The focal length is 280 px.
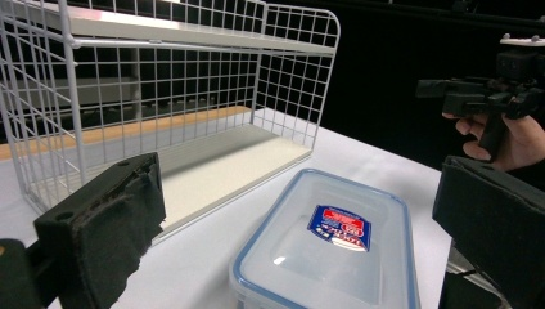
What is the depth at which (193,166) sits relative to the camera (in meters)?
0.401

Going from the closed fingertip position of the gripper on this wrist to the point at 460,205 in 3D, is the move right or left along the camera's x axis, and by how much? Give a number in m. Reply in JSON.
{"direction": "right", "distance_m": 0.045}

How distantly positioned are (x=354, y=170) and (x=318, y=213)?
283 mm

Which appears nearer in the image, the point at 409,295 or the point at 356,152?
the point at 409,295

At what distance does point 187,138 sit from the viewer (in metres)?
0.484

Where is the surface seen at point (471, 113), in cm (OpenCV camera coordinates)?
(23.8, -4.9, 33.2)

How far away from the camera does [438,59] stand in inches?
28.49

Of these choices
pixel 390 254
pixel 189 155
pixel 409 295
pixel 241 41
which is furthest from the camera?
pixel 189 155

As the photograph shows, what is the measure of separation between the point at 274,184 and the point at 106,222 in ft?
1.186

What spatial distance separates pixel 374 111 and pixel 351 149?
11.42 inches

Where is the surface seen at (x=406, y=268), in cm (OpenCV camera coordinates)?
(10.2, 8.6, 21.1)

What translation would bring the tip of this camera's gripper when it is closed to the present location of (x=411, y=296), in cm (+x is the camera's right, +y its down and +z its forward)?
(8.4, 8.8, 7.3)

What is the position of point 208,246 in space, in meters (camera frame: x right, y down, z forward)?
(-0.066, 0.095, 0.288)

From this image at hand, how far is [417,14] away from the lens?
722 mm

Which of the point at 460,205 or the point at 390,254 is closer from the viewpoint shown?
the point at 460,205

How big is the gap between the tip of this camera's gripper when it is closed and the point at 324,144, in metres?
0.509

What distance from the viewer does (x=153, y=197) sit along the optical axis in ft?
0.279

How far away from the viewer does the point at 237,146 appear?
490mm

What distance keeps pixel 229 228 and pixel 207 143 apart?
0.661 feet

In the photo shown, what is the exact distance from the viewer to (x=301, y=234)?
22.4 cm

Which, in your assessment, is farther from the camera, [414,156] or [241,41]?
[414,156]

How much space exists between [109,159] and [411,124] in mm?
744

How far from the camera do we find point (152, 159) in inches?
3.38

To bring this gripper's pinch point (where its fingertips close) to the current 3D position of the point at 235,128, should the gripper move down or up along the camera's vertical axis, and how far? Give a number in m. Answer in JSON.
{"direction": "up", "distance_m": 0.062}

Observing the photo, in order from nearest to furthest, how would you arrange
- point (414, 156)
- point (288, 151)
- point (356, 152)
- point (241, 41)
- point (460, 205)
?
1. point (460, 205)
2. point (241, 41)
3. point (288, 151)
4. point (356, 152)
5. point (414, 156)

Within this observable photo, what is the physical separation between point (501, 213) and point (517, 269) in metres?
0.013

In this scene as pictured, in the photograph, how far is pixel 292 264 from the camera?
19.3 centimetres
